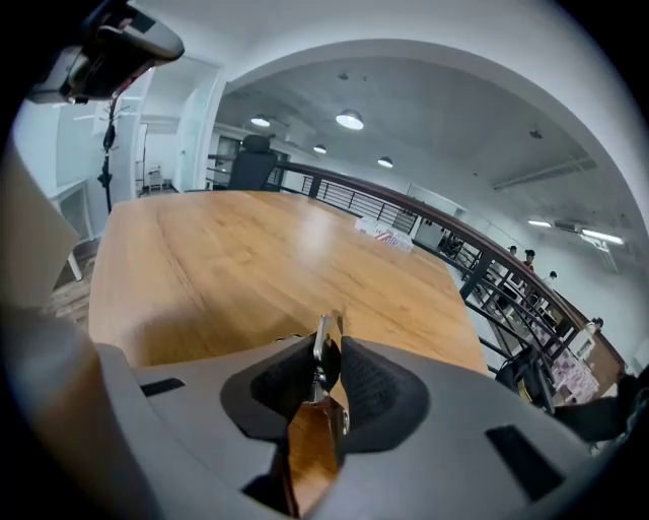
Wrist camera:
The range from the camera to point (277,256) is 29 centimeters.
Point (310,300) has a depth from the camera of 22 centimeters.
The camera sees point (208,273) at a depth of 20 centimeters.
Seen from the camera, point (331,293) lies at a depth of 25 centimeters.
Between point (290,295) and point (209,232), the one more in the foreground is point (290,295).
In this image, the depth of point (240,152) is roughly 118 centimeters.
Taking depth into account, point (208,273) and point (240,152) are 158 centimeters apart.
